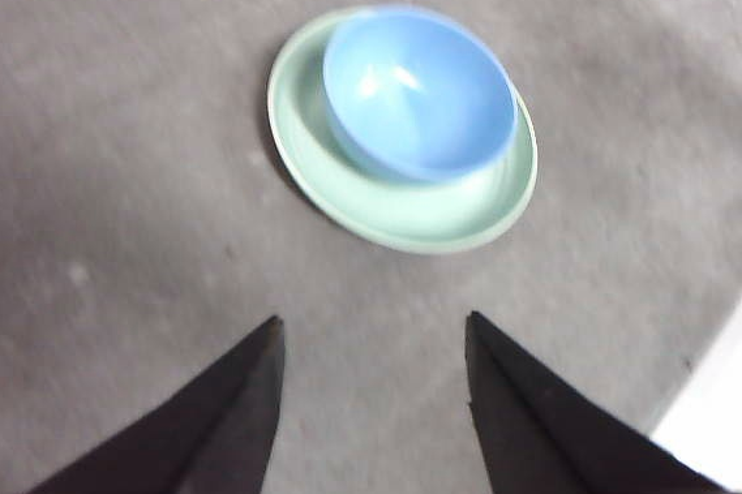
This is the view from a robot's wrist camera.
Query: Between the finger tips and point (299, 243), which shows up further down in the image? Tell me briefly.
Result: In the image, the finger tips appear further down.
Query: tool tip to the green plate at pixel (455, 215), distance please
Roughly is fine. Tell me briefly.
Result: Something like 12 in.
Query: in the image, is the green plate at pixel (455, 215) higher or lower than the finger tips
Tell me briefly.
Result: In the image, the green plate at pixel (455, 215) appears higher than the finger tips.
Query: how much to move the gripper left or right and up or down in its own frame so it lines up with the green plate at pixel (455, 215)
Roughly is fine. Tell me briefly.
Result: Shift 2 in to the right and 4 in down.
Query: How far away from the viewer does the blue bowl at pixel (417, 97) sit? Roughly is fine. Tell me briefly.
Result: It's about 18 in away.
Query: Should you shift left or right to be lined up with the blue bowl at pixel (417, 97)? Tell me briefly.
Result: From what I can see, right.
